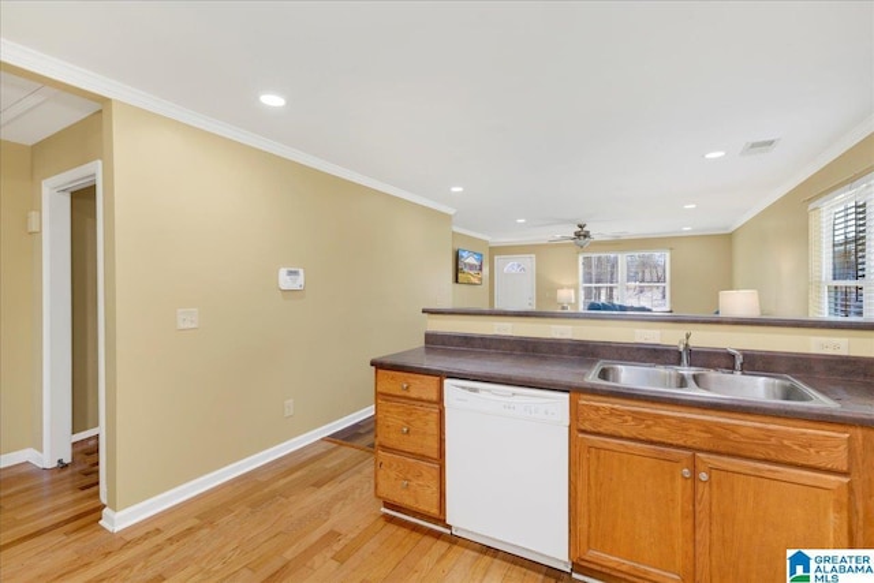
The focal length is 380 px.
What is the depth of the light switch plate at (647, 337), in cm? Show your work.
Opposite edges: (634, 336), (660, 336)
Physical size ≈ 14.8 cm
Apparent size = 660 - 634 = 26 px
Distance from the camera = focal length · physical size / apparent size = 380 · 14.8 / 26 = 216.3 cm
